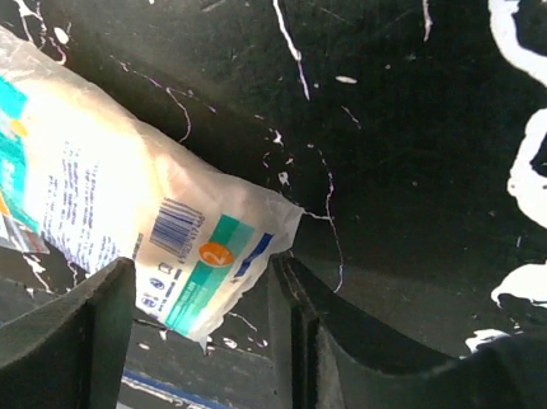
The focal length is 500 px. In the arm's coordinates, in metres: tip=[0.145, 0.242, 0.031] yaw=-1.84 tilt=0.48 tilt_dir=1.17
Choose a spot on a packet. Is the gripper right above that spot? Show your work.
Packet: pixel (76, 193)
Where the gripper would land: (201, 266)
Offset right in the picture ≈ -0.039 m
Offset up in the picture ≈ 0.016 m
Picture right, in the arm's axes = (cos(yaw), sin(yaw)) = (cos(-1.84), sin(-1.84)) = (-0.266, -0.964)
Picture up, in the arm's axes = (-sin(yaw), cos(yaw)) = (0.964, -0.266)
Move = offset right × picture right + offset up × picture up = -0.039 × (-0.266, -0.964) + 0.016 × (0.964, -0.266) = (0.026, 0.033) m
Target = tip + move = (0.145, 0.242) + (0.026, 0.033) = (0.171, 0.275) m
Distance to move = √(0.026² + 0.033²) = 0.042 m
Lined up (within 0.02 m)? 0.042 ≥ 0.02, so no
